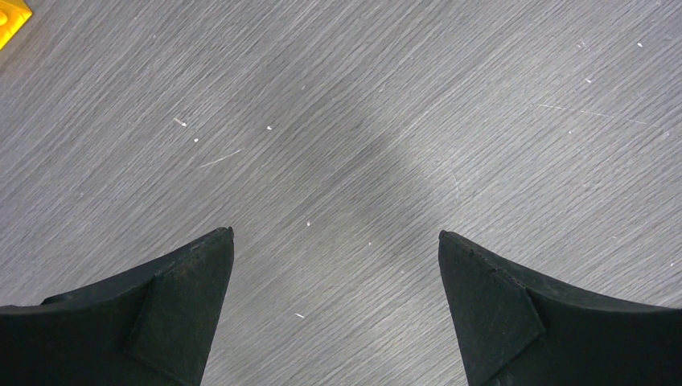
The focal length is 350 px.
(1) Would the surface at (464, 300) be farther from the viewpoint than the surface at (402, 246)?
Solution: nope
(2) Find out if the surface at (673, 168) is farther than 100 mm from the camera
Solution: yep
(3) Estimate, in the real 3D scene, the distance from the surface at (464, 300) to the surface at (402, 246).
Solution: 122 mm
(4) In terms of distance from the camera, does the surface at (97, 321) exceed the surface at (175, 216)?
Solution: nope
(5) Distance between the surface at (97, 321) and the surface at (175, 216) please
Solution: 208 mm
